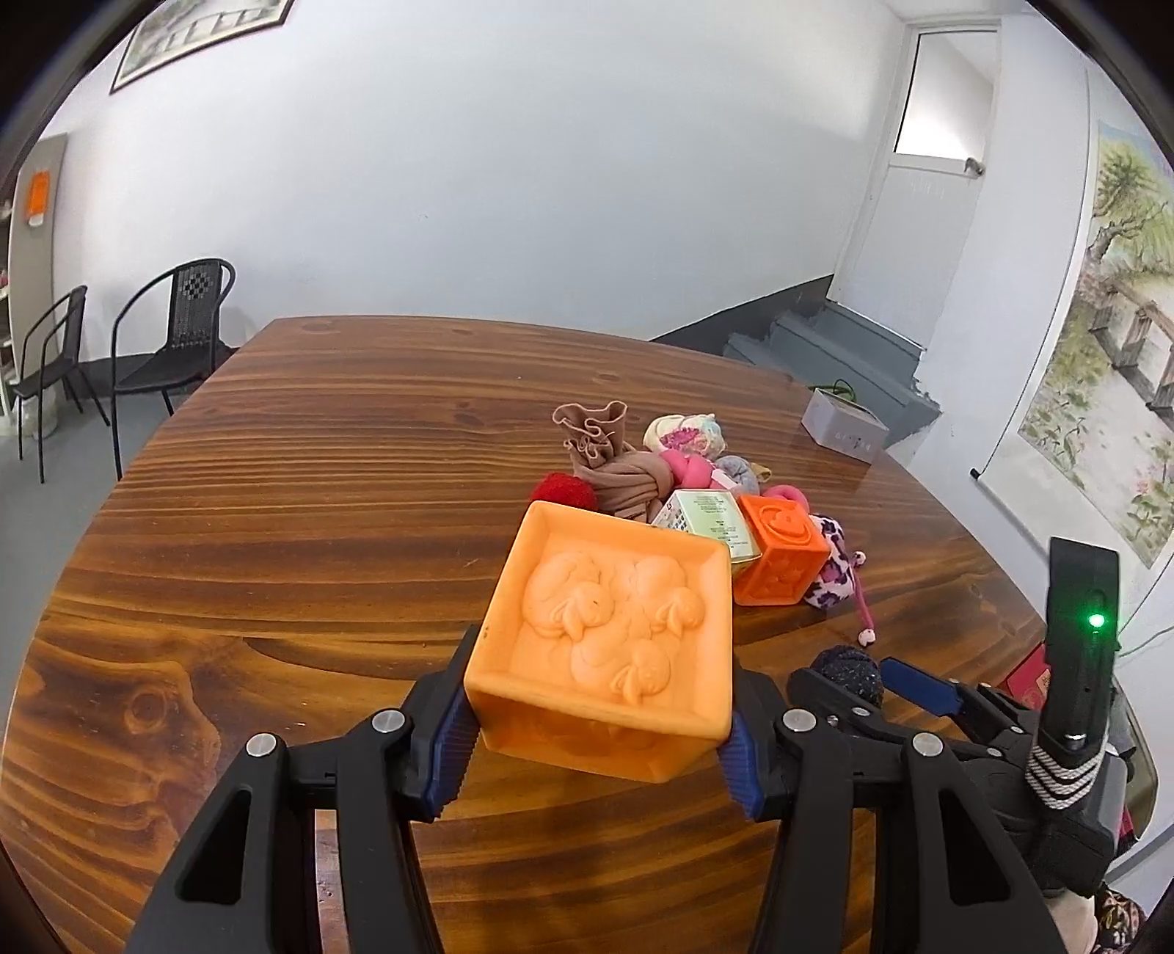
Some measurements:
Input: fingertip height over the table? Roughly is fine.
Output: I'd estimate 8 centimeters.
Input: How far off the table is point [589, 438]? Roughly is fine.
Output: It's 6 centimeters up.
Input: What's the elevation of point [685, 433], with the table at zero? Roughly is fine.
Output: It's 4 centimeters up.
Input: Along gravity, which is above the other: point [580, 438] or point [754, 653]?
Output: Point [580, 438] is higher.
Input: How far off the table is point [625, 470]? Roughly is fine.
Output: Its height is 4 centimeters.
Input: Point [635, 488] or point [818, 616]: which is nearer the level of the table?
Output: It's point [818, 616].
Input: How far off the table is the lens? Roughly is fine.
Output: The camera is at 19 centimeters.
